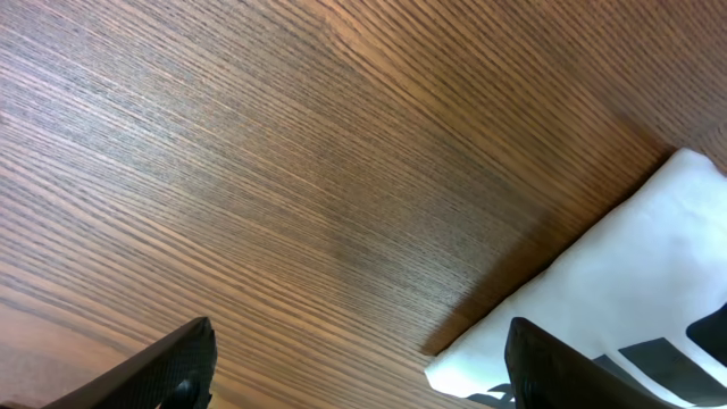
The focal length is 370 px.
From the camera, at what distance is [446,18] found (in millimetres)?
139

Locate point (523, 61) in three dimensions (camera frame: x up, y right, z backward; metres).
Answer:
(0.058, 0.064, -0.148)

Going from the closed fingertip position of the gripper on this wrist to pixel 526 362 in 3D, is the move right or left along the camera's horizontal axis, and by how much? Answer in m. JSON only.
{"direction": "right", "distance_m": 0.038}

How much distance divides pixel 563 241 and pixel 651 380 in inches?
3.40

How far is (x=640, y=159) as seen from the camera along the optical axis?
0.564 feet

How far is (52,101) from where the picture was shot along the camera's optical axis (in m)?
0.153

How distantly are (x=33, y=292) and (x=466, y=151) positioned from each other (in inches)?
10.01

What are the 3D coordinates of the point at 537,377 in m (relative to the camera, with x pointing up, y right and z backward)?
(-0.037, 0.037, -0.079)

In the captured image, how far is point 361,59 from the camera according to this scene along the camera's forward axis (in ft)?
0.480

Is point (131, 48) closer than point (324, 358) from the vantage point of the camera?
Yes

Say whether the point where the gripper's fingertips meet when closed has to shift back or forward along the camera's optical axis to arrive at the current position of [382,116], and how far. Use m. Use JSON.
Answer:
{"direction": "forward", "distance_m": 0.064}

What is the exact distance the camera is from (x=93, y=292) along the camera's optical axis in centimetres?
21.3

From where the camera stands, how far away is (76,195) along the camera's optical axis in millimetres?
178

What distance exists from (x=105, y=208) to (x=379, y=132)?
14.1cm

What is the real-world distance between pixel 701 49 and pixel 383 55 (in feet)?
0.419

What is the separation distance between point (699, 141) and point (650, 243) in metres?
0.051

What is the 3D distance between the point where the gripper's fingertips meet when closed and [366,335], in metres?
0.149

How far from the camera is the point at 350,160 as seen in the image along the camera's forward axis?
170 millimetres

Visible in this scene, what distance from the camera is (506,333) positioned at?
8.34 inches

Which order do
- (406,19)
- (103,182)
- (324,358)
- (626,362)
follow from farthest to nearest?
(324,358) > (626,362) > (103,182) > (406,19)

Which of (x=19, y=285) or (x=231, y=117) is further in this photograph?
(x=19, y=285)

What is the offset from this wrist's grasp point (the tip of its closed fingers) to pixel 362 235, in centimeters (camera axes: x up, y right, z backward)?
(1.8, 0.0, -9.8)

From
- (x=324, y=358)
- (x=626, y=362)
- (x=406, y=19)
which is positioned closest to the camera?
(x=406, y=19)

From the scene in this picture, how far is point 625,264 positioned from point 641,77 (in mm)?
89

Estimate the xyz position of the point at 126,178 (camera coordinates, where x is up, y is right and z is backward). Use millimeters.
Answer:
(13, -113, -173)

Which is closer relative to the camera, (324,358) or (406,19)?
(406,19)

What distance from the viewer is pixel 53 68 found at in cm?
14.6
